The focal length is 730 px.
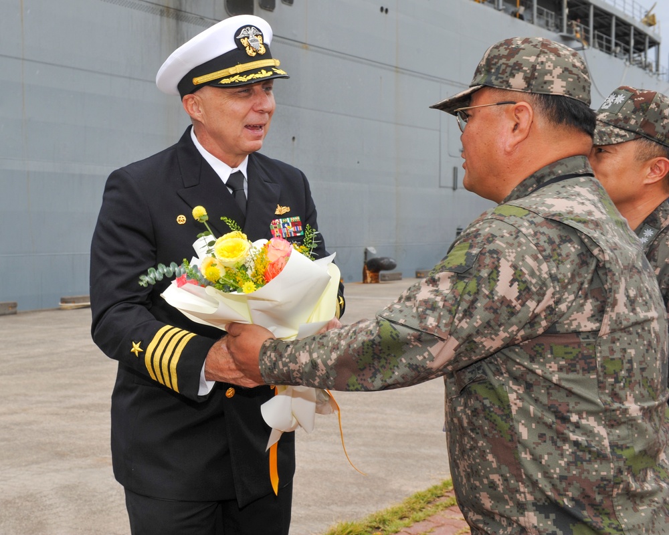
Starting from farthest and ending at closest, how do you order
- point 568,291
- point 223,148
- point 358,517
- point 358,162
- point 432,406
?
point 358,162 > point 432,406 > point 358,517 > point 223,148 > point 568,291

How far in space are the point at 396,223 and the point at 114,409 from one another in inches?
675

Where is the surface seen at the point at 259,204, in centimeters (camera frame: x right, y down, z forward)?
(-25, -21, 241)

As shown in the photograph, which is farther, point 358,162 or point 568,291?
point 358,162

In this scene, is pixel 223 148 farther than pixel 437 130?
No

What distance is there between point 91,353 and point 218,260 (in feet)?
22.1

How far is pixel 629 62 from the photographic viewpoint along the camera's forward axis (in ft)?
103

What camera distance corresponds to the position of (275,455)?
227 centimetres

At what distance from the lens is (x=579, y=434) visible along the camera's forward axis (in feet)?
5.08

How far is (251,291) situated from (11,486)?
3092mm

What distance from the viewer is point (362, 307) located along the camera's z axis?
12.1 meters

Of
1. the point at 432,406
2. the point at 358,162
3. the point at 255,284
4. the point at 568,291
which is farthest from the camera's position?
the point at 358,162

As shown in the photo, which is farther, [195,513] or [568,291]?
[195,513]

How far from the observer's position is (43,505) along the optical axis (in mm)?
3973

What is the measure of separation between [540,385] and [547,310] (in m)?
0.17

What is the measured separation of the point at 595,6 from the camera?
27.9 m

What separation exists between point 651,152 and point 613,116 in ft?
0.67

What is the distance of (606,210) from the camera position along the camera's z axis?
167 cm

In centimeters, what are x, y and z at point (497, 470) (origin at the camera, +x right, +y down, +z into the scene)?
(36, 45, 162)

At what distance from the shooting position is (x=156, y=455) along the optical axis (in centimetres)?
219

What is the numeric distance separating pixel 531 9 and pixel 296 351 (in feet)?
87.9

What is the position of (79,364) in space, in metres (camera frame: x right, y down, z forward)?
(-2.63, 1.00, 7.55)

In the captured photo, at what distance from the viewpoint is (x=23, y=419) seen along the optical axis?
5.58 m
